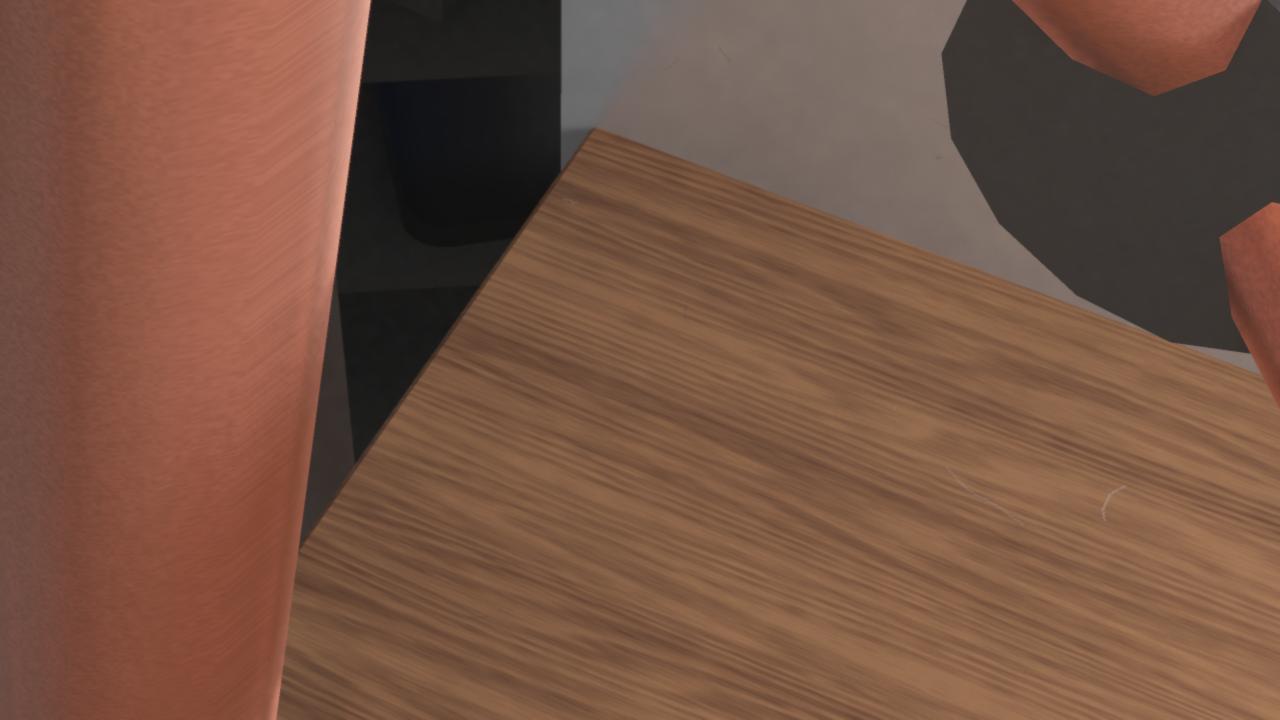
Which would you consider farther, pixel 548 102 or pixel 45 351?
pixel 548 102

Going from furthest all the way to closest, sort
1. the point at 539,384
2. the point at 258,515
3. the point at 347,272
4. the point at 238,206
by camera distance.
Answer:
the point at 347,272 → the point at 539,384 → the point at 258,515 → the point at 238,206

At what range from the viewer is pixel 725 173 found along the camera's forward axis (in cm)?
79.4

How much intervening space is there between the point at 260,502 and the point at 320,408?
0.631 m

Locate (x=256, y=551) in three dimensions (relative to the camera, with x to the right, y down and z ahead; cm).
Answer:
(-5.5, 2.7, 38.1)

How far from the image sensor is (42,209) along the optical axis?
0.300 m

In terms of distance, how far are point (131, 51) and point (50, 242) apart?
0.127 feet

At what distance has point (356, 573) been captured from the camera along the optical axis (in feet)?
2.300

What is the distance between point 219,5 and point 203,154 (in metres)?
0.025

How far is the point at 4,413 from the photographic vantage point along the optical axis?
34.3cm

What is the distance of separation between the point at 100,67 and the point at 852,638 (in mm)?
442

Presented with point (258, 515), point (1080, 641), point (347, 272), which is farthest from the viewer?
point (347, 272)

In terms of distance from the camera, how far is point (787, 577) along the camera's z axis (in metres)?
0.703

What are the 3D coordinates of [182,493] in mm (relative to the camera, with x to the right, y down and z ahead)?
(-61, 18, 353)

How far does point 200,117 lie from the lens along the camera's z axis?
0.285 metres

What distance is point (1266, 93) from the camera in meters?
0.321

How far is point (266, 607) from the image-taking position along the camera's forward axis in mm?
401

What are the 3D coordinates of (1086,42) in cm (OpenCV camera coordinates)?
(5.4, -3.9, 32.4)

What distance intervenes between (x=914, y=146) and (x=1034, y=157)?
1.306 feet

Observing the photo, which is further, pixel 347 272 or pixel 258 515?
pixel 347 272

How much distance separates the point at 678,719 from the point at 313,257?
368 mm

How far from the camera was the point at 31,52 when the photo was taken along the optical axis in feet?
0.911

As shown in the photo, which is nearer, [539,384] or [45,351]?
[45,351]
